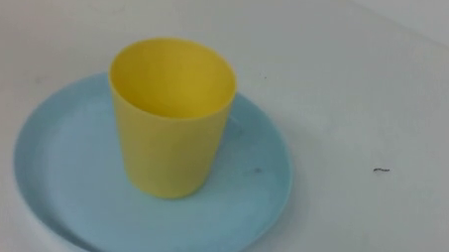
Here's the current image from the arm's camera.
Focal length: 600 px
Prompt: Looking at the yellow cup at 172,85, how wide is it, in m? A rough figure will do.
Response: About 0.07m.

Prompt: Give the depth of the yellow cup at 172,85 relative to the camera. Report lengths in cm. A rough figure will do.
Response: About 39cm.

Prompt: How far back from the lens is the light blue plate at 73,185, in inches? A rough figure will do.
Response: About 16in.

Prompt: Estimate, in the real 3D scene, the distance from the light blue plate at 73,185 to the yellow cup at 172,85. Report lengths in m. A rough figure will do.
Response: About 0.09m.

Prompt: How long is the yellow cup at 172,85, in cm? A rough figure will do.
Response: About 10cm.

